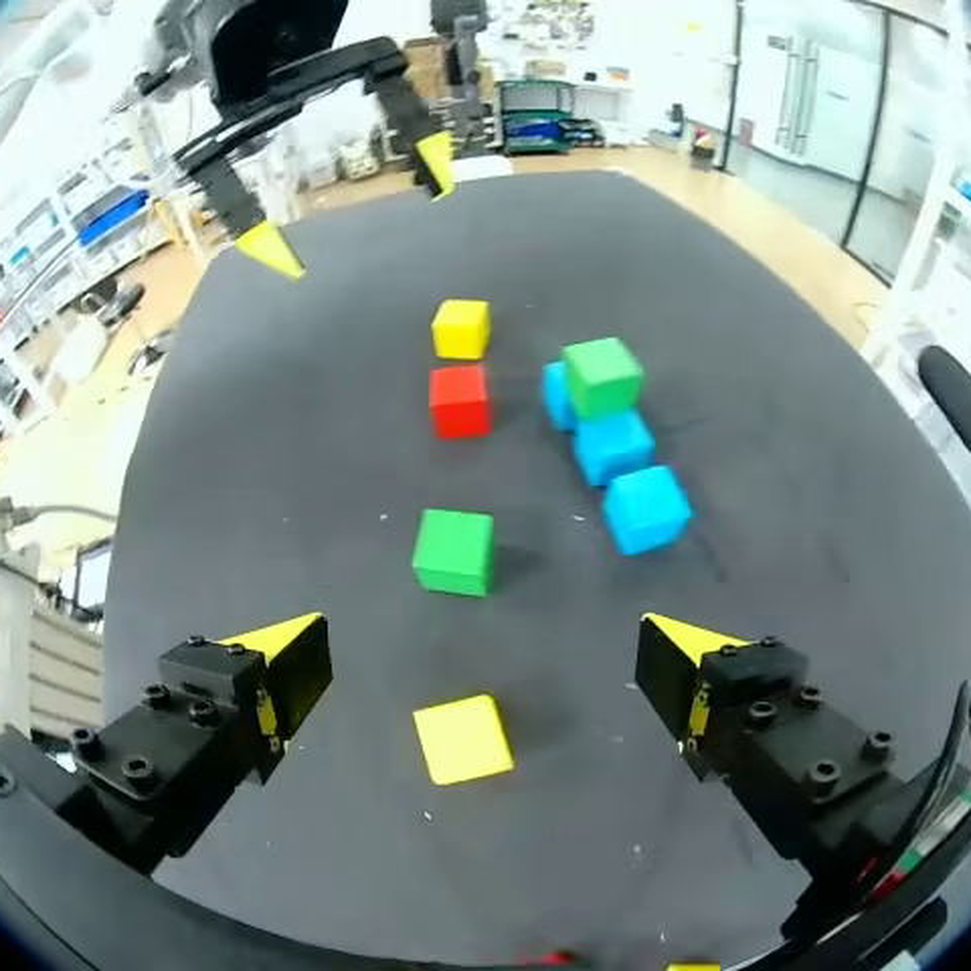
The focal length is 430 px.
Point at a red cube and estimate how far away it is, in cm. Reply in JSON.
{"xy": [460, 399], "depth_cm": 23.4}
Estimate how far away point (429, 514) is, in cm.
19.2
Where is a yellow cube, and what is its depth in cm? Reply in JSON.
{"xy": [460, 733], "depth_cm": 13.7}
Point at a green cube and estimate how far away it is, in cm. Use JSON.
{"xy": [456, 541], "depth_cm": 18.4}
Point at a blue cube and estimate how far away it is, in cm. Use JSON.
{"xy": [644, 506], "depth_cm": 19.0}
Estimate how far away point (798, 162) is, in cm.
219.2
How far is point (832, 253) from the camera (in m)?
2.02
